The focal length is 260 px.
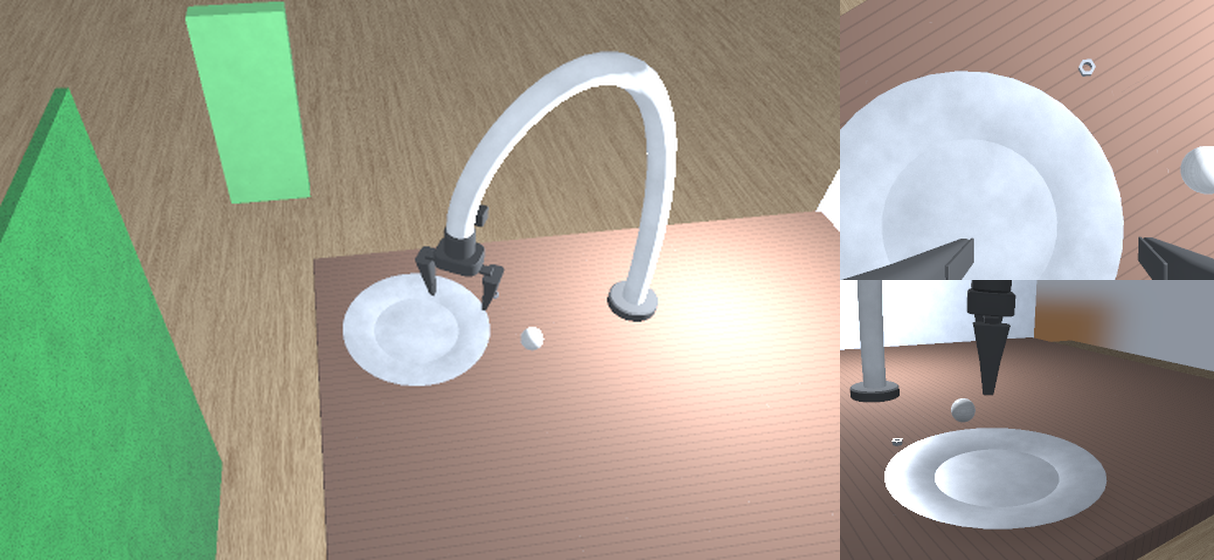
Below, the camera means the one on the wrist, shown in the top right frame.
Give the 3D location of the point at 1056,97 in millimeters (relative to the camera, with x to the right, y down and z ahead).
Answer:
(27, -38, 237)

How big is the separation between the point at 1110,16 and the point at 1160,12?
0.045 meters

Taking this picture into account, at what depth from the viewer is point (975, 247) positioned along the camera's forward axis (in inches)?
9.10

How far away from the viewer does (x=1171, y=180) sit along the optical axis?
224 millimetres

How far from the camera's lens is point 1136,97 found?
0.231 meters

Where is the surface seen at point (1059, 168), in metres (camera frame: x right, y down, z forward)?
(0.029, 0.025, 0.224)

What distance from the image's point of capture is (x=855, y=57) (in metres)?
0.253

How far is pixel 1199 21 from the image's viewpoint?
0.230m

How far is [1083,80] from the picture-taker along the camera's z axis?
0.236m

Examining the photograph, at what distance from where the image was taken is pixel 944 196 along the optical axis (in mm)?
236

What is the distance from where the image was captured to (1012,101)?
8.93 inches

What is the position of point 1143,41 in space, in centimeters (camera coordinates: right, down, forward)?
(10.6, -8.8, 23.3)

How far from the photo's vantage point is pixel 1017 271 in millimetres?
227
